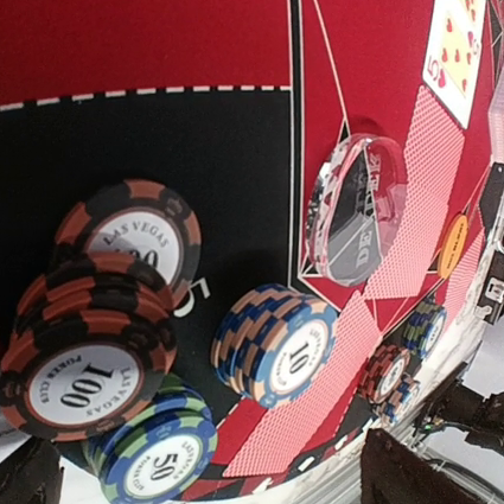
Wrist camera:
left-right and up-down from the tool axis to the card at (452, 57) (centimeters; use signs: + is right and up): [13.3, 11.0]
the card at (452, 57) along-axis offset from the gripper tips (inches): 5.5
